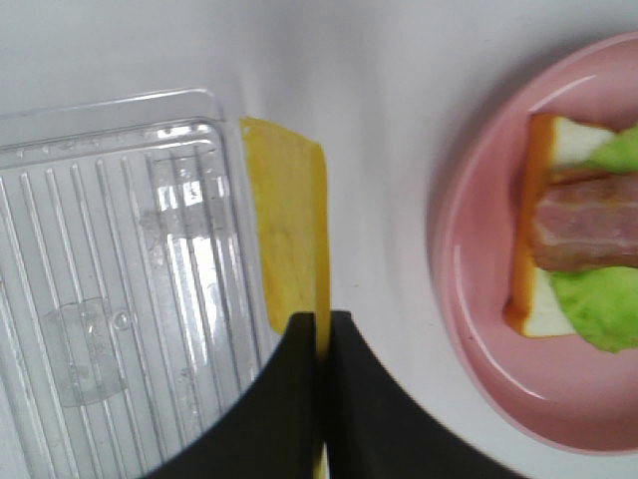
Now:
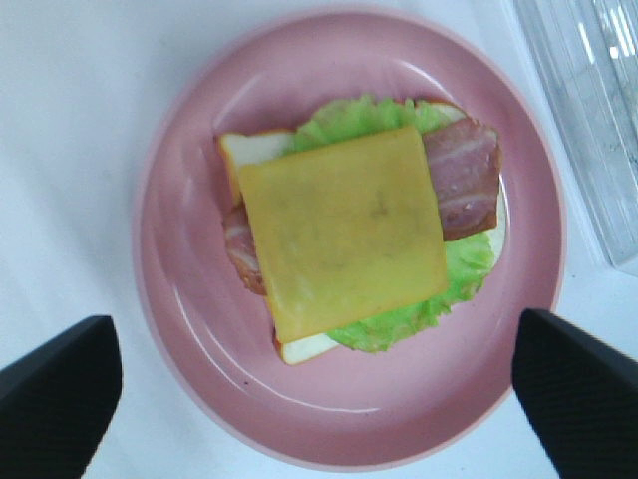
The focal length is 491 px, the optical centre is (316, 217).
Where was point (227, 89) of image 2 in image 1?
[566, 74]
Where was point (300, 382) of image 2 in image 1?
[513, 353]
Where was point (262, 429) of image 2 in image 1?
[481, 381]
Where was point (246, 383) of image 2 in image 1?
[471, 338]
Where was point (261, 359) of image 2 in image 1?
[489, 322]
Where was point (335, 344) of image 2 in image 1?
[572, 332]
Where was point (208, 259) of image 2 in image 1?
[477, 219]
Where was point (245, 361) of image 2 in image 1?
[478, 318]
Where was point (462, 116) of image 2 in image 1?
out of view
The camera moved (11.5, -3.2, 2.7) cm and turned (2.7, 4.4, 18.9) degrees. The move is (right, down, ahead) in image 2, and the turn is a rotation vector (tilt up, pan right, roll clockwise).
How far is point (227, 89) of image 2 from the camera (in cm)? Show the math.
Match in image 1: (566, 74)
Lens distortion: small
Without the rotation = (566, 74) rotated by (-2.7, -4.4, -18.9) degrees = (465, 39)
Disparity in x = 465 - 227 = 238 px
Pixels from centre = 465 - 316 = 149 px
Depth = (focal length * move right - pixels from centre * move ahead) / disparity = (491 * 11.5 - 149 * 2.7) / 238 = (5646.5 - 402.3) / 238 = 5244.2 / 238 = 22.0 cm
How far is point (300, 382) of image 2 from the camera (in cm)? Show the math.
Match in image 1: (513, 353)
Lens distortion: small
Without the rotation = (513, 353) rotated by (-2.7, -4.4, -18.9) degrees = (509, 309)
Disparity in x = 509 - 300 = 209 px
Pixels from centre = 509 - 316 = 193 px
Depth = (focal length * move right - pixels from centre * move ahead) / disparity = (491 * 11.5 - 193 * 2.7) / 209 = (5646.5 - 521.1) / 209 = 5125.4 / 209 = 24.5 cm
